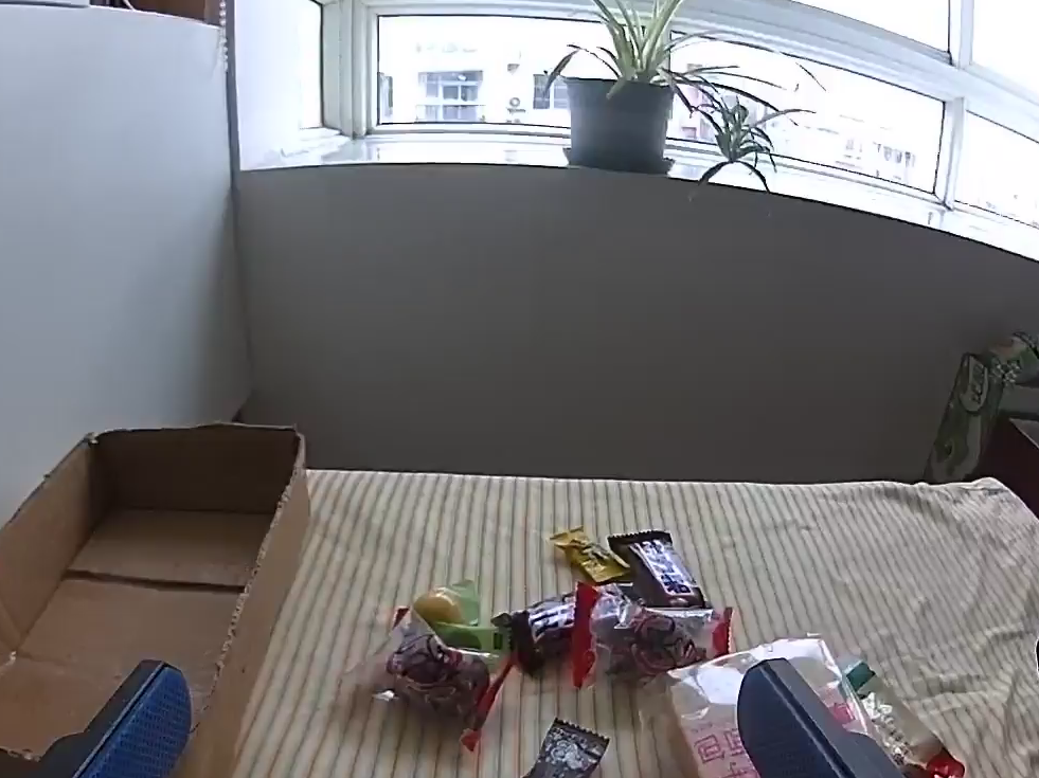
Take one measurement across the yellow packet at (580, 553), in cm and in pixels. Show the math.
Physical size ≈ 4.9 cm
Endpoints: (554, 533), (616, 581)
Size in pixels = sqrt((616 - 554)^2 + (581 - 533)^2) = 78 px
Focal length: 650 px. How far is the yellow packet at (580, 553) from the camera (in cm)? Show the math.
Distance from the camera = focal length * physical size / size in pixels = 650 * 4.9 / 78 = 40.8 cm
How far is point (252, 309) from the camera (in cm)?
84.2
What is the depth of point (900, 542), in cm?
40.5
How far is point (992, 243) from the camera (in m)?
0.715
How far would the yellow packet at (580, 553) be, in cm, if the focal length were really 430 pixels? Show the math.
Distance from the camera = focal length * physical size / size in pixels = 430 * 4.9 / 78 = 27.0 cm
